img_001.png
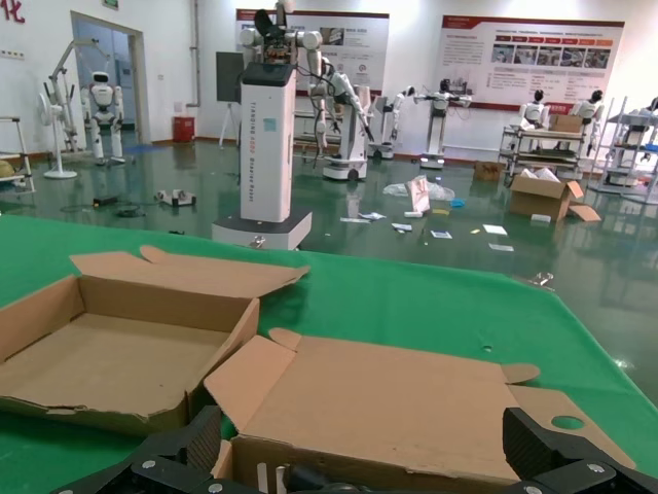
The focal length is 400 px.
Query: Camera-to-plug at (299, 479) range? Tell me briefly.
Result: It's roughly 0.26 m from the lens.
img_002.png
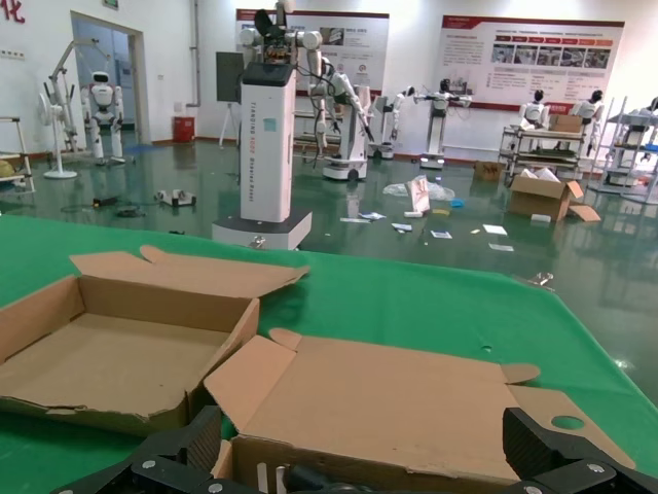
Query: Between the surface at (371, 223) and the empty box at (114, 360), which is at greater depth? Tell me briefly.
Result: The surface at (371, 223) sits farther back.
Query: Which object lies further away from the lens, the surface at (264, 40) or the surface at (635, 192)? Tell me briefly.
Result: The surface at (635, 192) is more distant.
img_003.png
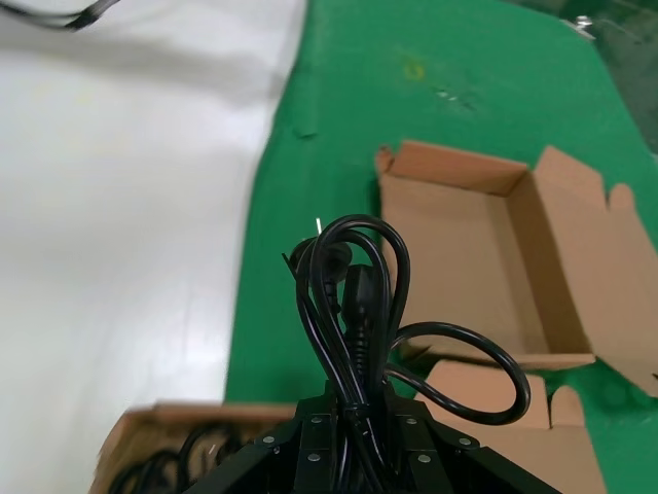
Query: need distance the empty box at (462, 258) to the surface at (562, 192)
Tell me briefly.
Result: Straight line: 0.18 m.
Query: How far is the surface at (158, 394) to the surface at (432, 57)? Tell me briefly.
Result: approx 0.64 m
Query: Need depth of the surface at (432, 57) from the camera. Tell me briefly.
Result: 0.68 m from the camera.
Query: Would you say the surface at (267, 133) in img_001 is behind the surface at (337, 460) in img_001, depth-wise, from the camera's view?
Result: yes
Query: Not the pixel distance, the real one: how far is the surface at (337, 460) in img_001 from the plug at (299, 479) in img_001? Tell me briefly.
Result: The distance is about 0.04 m.
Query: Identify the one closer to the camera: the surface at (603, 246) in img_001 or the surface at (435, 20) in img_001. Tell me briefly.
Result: It's the surface at (603, 246) in img_001.
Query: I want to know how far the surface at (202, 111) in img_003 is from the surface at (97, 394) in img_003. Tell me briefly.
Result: Looks like 0.34 m.
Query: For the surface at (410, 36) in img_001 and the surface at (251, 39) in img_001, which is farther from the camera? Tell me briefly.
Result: The surface at (410, 36) in img_001 is farther.
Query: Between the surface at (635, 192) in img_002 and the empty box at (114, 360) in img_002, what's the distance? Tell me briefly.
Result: Somewhere around 7.07 m.
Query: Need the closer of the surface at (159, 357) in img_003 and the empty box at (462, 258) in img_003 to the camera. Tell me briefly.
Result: Pretty sure it's the surface at (159, 357) in img_003.
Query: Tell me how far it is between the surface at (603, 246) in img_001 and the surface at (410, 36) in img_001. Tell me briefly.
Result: Looks like 4.59 m.
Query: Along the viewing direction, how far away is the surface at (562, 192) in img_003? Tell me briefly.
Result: Looks like 0.53 m.
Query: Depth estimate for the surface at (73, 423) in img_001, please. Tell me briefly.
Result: It's roughly 0.35 m from the lens.
